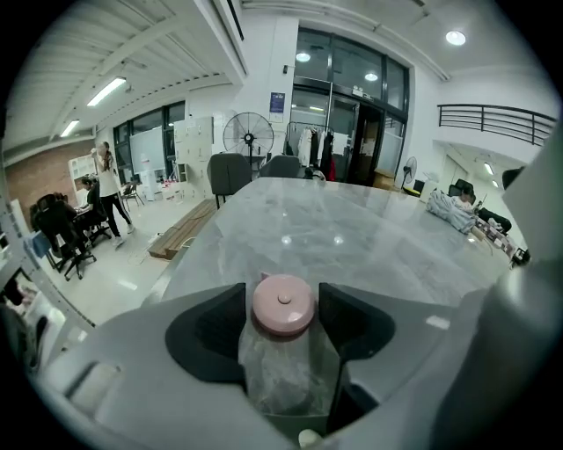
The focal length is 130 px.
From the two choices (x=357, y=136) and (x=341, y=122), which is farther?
(x=357, y=136)

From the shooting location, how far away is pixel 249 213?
0.835 feet

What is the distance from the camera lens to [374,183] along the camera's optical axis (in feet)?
10.518

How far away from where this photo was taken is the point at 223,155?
1040mm

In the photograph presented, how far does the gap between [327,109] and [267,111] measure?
143.3 centimetres

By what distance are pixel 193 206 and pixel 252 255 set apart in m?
2.913

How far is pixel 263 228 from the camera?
21.0cm

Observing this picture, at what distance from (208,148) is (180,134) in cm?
73.5

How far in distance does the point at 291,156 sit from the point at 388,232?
46.94 inches

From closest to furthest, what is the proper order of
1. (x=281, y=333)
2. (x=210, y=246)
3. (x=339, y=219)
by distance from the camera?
(x=281, y=333) < (x=210, y=246) < (x=339, y=219)

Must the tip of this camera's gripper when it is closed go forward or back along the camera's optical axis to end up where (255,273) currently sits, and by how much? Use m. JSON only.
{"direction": "forward", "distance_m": 0.022}

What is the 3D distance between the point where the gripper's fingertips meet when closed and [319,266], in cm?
5.0

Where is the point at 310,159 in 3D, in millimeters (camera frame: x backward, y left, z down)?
(-2620, -574, -1294)

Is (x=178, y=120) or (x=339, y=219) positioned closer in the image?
(x=339, y=219)

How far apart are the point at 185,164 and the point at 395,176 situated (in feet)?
18.345

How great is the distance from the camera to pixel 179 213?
2.163 m

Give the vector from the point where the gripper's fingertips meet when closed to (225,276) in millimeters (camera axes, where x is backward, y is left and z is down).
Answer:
(-15, 68, 4)

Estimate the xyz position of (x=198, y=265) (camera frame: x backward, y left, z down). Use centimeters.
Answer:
(-13.1, 9.7, 5.2)

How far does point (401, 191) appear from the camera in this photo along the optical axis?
2878 mm

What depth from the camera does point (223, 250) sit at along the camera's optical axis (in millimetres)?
159

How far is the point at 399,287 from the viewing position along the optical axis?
0.375 feet

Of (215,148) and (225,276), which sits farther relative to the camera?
(215,148)

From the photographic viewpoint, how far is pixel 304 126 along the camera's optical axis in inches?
101.55

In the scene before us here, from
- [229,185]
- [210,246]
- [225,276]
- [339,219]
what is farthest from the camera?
[229,185]

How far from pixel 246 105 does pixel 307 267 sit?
130.00 inches

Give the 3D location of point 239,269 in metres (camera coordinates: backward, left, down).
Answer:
(-0.135, 0.048, 0.053)

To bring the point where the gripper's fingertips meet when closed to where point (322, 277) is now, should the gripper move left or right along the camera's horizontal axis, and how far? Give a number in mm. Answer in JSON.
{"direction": "right", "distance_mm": 34}
